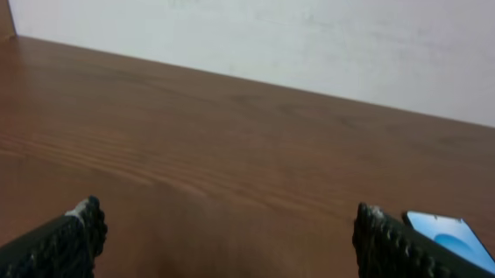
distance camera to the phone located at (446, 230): 317 mm.
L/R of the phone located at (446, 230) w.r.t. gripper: Right.
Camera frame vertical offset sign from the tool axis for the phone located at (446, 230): Down.
